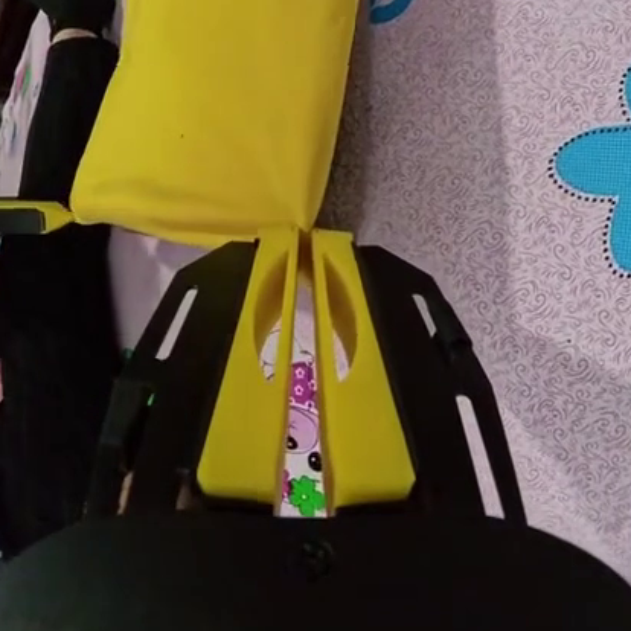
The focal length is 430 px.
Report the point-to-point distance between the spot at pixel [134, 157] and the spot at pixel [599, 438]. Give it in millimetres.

234

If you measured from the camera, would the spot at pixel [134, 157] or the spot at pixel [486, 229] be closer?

spot at pixel [486, 229]

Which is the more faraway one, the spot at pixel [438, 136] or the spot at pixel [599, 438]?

spot at pixel [438, 136]

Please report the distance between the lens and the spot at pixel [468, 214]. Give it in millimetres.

164

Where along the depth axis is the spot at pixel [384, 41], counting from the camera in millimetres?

175

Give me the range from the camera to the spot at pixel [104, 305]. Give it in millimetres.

372

